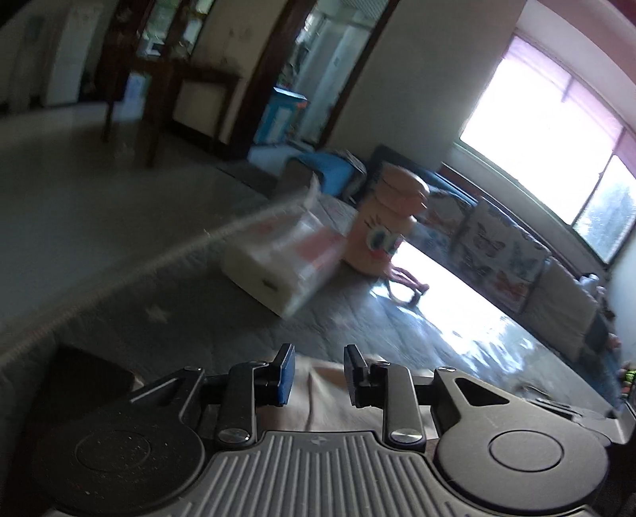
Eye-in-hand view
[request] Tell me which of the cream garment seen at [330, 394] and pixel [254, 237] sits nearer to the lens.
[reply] The closer one is the cream garment seen at [330, 394].
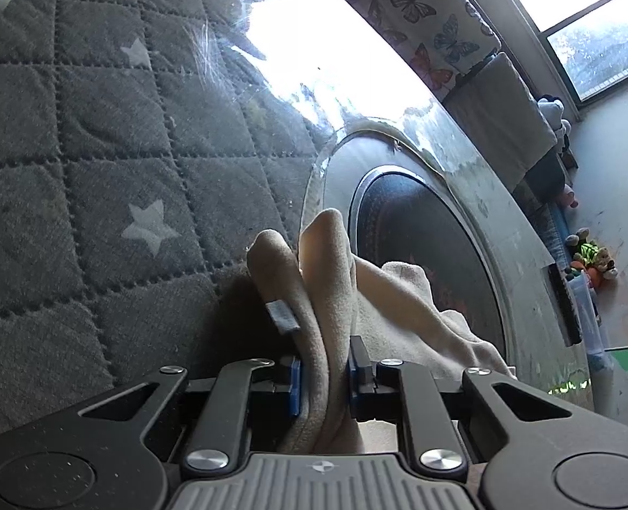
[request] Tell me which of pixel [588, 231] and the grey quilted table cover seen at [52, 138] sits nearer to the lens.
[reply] The closer one is the grey quilted table cover seen at [52, 138].
